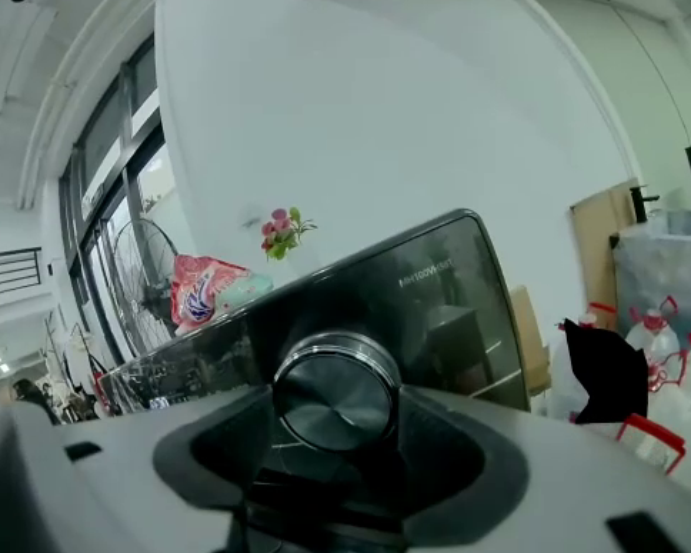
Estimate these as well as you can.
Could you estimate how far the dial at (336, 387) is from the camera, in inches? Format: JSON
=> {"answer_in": 3.6}
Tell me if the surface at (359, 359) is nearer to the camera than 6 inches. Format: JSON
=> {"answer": true}
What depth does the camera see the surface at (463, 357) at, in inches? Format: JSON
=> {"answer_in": 4.0}
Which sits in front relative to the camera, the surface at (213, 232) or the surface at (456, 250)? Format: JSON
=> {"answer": "surface at (456, 250)"}
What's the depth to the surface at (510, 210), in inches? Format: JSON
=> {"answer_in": 29.3}
